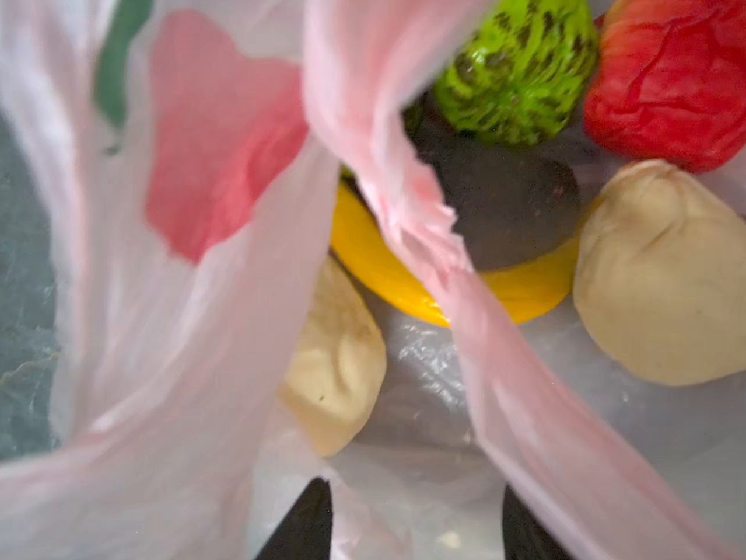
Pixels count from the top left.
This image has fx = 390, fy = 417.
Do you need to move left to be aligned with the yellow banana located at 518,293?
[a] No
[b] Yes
a
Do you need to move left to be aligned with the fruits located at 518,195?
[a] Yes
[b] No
b
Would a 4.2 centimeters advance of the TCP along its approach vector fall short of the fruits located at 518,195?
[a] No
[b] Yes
b
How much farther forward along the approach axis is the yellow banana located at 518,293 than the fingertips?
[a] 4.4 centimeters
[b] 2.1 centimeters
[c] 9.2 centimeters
c
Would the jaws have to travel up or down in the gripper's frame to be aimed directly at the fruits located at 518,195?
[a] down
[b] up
b
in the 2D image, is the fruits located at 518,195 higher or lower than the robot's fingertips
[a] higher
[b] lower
a
